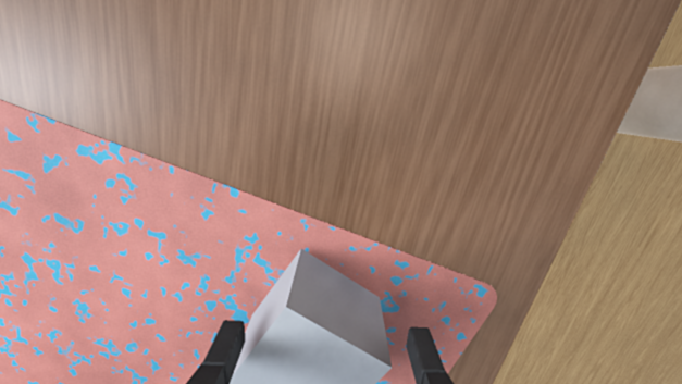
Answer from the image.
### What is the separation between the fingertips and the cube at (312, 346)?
Roughly 1.1 centimetres.

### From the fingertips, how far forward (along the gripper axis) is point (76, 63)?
Roughly 4.5 centimetres.

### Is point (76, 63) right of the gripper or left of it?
Left.

